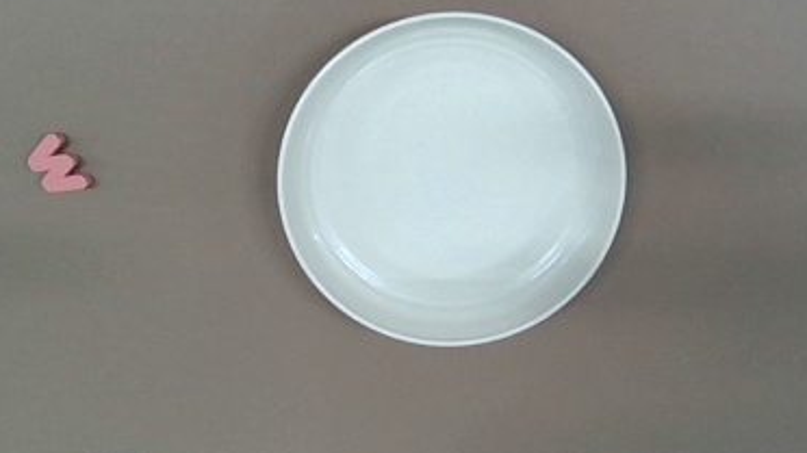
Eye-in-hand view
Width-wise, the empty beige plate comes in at 0.200 meters.
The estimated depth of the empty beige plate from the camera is 0.498 meters.
